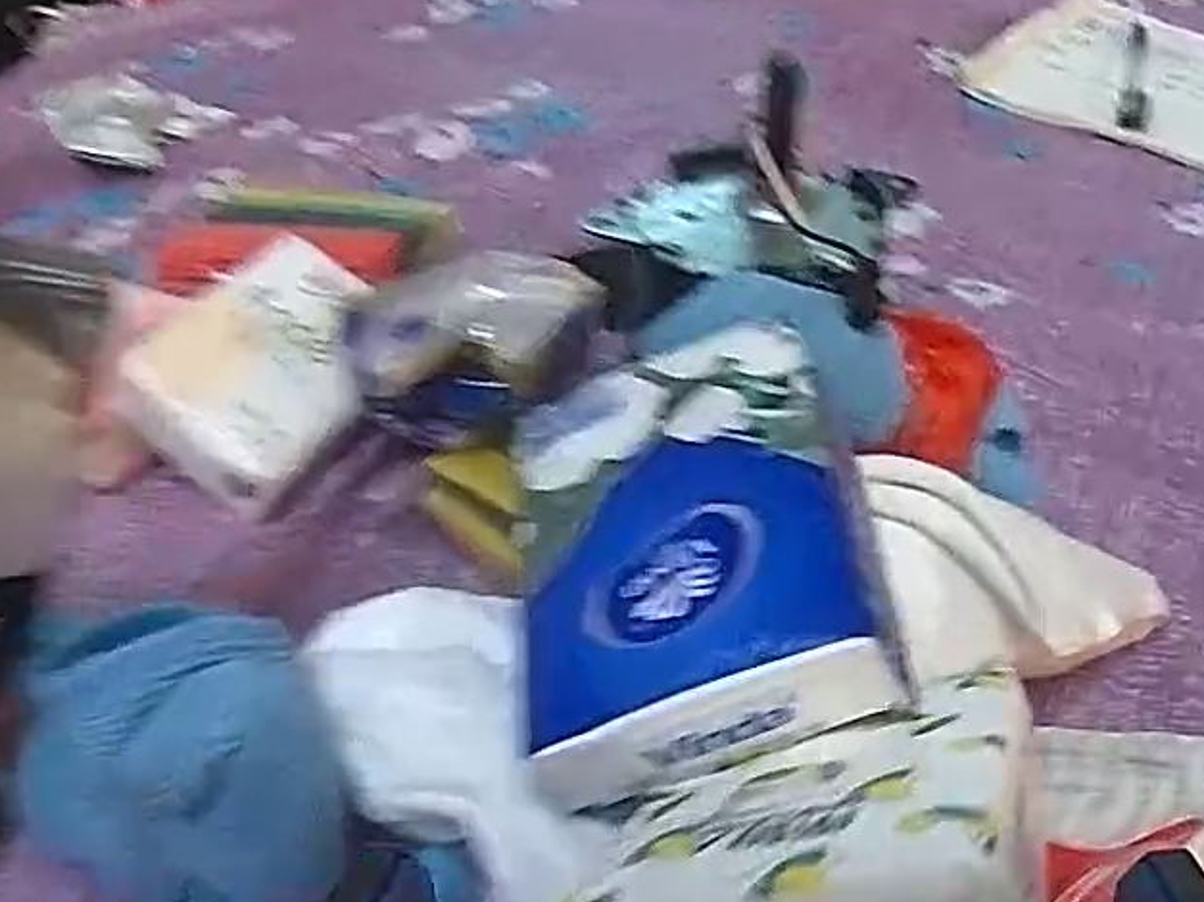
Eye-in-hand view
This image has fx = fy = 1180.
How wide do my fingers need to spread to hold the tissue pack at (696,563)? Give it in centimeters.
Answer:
about 5.1 centimeters
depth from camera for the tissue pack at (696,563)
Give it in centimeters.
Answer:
about 16.4 centimeters
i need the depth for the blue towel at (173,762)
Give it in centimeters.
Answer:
about 15.2 centimeters
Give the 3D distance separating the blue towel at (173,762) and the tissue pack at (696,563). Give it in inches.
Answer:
about 3.2 inches
